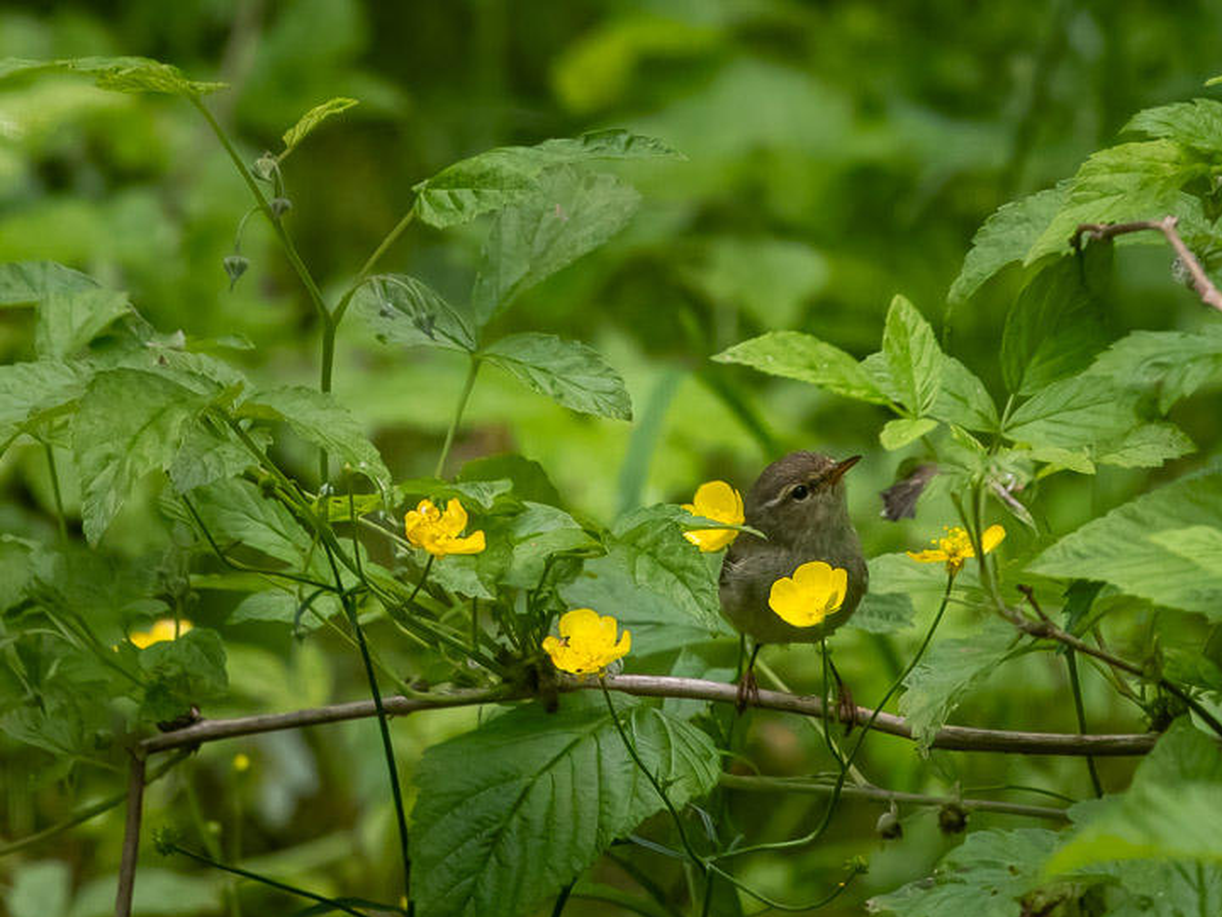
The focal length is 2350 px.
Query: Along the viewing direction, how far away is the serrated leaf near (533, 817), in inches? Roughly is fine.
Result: Maybe 27 inches.
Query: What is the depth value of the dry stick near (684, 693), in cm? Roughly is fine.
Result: The dry stick near (684, 693) sits about 72 centimetres away.
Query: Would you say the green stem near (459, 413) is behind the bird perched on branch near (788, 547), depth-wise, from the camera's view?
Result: no
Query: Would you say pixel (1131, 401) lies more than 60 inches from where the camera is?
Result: no
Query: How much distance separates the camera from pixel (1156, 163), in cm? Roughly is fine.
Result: Depth: 65 centimetres.
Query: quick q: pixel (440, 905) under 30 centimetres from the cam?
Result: no
